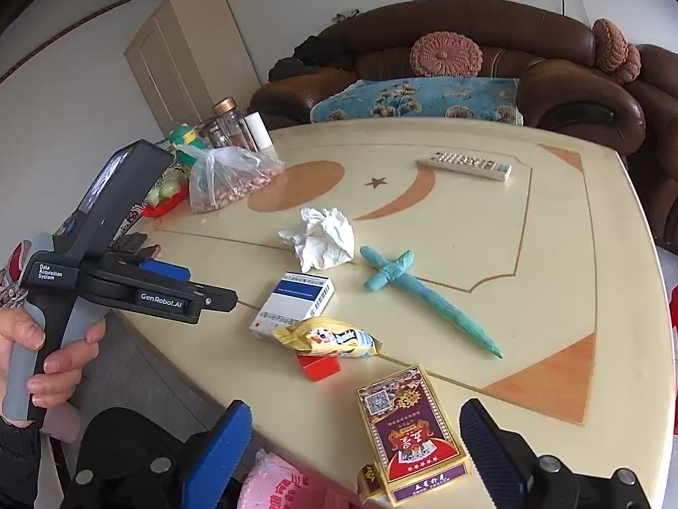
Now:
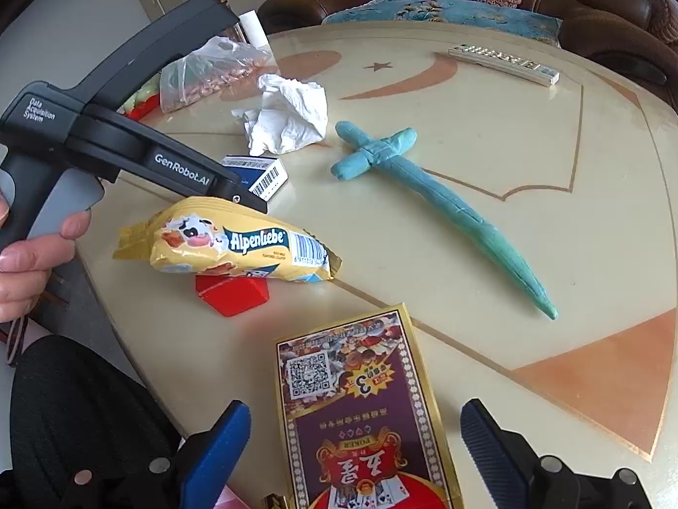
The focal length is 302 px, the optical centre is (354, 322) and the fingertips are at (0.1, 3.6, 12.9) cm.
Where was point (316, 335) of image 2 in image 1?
[378, 383]
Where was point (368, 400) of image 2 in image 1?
[410, 409]
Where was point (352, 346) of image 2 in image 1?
[398, 386]
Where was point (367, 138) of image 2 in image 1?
[383, 260]
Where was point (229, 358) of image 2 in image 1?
[321, 403]
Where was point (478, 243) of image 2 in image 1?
[455, 324]
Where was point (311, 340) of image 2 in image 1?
[376, 386]
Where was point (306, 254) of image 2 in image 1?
[364, 342]
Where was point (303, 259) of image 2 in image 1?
[363, 345]
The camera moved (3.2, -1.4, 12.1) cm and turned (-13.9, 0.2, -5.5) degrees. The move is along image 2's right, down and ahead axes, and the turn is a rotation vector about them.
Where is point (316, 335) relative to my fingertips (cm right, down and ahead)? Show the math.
In image 1: (378, 383)
Lens distortion: small
Without the rotation = (378, 383) rotated by (13.9, -0.2, 5.5) degrees = (374, 311)
Parallax in x = 374 - 316 = 58 px
Pixels from centre = 374 - 354 = 20 px
Depth = (focal length * move right - pixels from centre * move ahead) / parallax = (302 * 3.2 - 20 * 12.1) / 58 = (966.4 - 242) / 58 = 724.4 / 58 = 12.5 cm
Right of the camera = (x - centre x) * depth / focal length = (316 - 354) * 12.5 / 302 = -1.6 cm
Down from the camera = (y - centre y) * depth / focal length = (335 - 322) * 12.5 / 302 = 0.5 cm
From the fingertips = (right, down, depth) - fingertips = (-1.6, 0.5, 12.5) - (0.1, 3.6, 12.9) = (-1.7, -3.1, -0.4) cm
Between the fingers? no
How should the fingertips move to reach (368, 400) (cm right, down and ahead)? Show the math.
In image 1: (410, 409)
Lens distortion: too large to triangulate
Depth: about 10.6 cm
Right of the camera = (x - centre x) * depth / focal length = (368 - 354) * 10.6 / 302 = 0.5 cm
Down from the camera = (y - centre y) * depth / focal length = (400 - 322) * 10.6 / 302 = 2.7 cm
From the fingertips = (right, down, depth) - fingertips = (0.5, 2.7, 10.6) - (0.1, 3.6, 12.9) = (0.4, -0.9, -2.3) cm
Between the fingers? maybe
